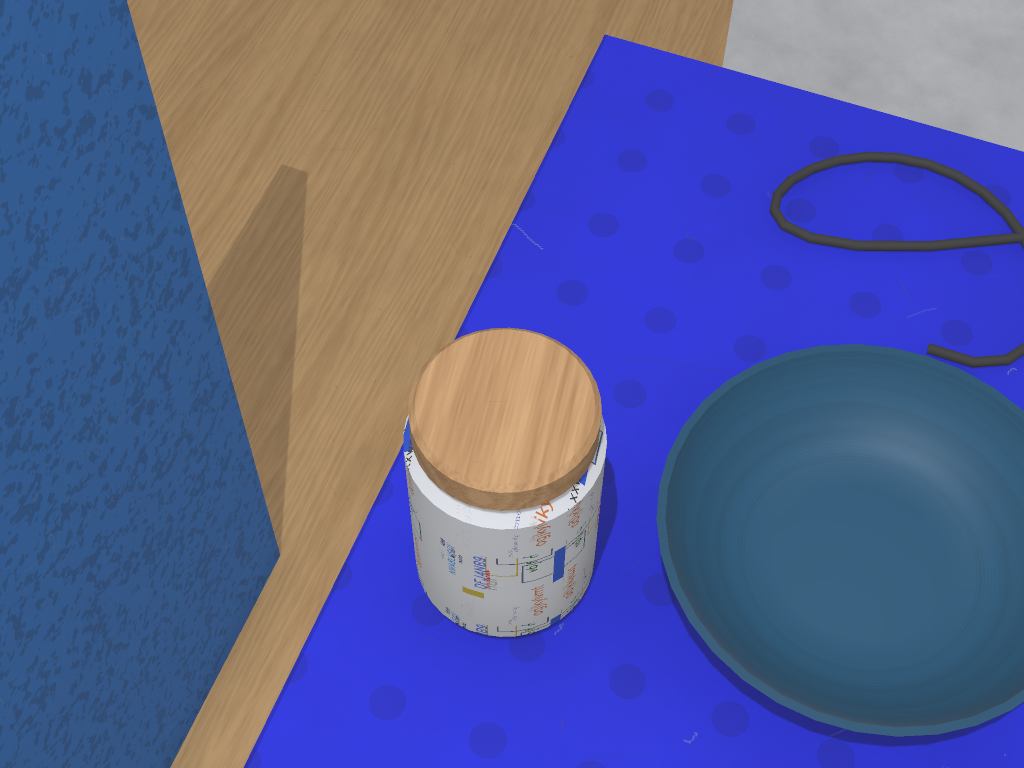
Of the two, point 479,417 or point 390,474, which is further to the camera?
point 390,474

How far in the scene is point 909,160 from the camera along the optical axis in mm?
641

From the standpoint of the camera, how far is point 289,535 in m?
1.372

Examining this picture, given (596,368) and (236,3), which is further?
(236,3)

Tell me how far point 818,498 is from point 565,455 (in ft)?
0.473

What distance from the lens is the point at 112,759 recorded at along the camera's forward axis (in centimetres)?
113.1

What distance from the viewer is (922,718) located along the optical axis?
19.47 inches

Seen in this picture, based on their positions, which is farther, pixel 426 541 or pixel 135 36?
pixel 135 36

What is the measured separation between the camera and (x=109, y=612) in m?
1.041

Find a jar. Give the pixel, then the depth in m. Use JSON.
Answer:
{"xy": [504, 479], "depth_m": 0.444}

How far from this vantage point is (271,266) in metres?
1.529

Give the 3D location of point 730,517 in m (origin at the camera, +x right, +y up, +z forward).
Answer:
(0.077, -0.047, 0.548)

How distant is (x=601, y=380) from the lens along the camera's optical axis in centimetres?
58.7

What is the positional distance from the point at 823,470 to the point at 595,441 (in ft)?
0.457

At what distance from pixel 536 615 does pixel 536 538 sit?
0.188ft

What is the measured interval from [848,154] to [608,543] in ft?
0.674

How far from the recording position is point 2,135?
0.739 metres

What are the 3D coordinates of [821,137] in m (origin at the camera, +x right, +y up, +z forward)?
(0.130, 0.103, 0.652)
